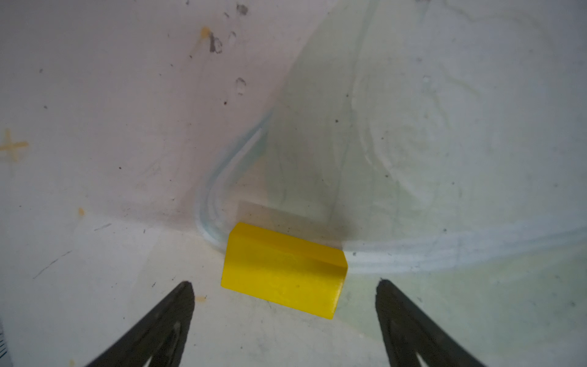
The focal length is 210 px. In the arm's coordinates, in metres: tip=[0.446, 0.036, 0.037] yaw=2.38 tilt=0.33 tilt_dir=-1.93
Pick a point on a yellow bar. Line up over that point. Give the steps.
Yellow bar: pixel (282, 273)
Going straight down, the gripper lands at: (287, 281)
Error right in the image ≈ -0.002 m
Error up in the image ≈ 0.004 m
Image right, in the arm's axes = (cos(yaw), sin(yaw)) = (cos(2.38), sin(2.38)) = (-0.724, 0.690)
Image up, in the arm's axes = (-sin(yaw), cos(yaw)) = (-0.690, -0.724)
Move = error right · image right + error up · image up = -0.002 · (-0.724, 0.690) + 0.004 · (-0.690, -0.724) = (-0.001, -0.004) m
Target = tip + move = (0.446, 0.036) + (-0.001, -0.004) = (0.445, 0.032) m
Distance to move = √((-0.001)² + (-0.004)²) = 0.004 m
Lined up already (within 0.02 m)? 0.004 < 0.02, so yes
